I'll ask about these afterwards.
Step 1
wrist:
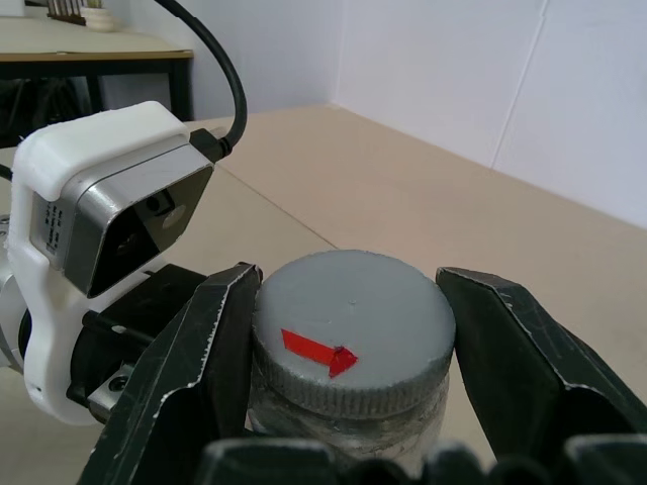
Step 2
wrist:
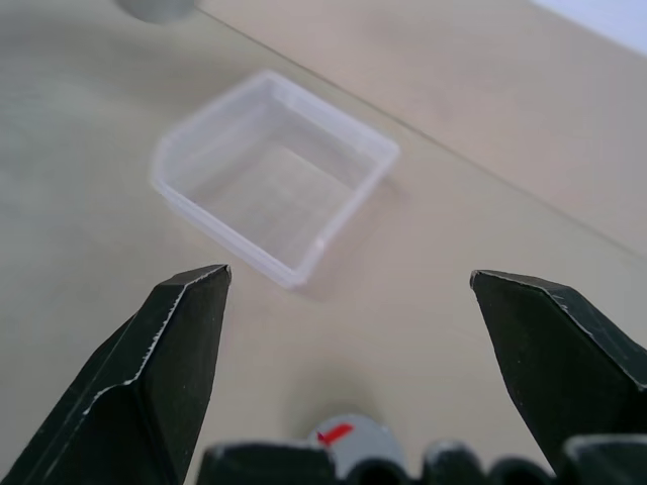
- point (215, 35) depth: 357 millimeters
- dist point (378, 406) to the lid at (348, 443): 25 millimeters
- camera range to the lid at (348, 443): 183 millimeters
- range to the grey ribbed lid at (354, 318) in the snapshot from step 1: 87 millimeters
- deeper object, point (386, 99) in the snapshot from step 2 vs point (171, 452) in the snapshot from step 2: Point (386, 99) in the snapshot from step 2
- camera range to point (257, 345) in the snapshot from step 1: 85 millimeters
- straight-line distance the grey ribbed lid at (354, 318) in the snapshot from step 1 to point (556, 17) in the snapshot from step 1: 659 millimeters
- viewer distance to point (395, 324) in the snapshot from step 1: 86 millimeters
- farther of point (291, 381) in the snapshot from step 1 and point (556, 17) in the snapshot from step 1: Point (556, 17) in the snapshot from step 1
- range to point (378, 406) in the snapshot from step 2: 199 millimeters
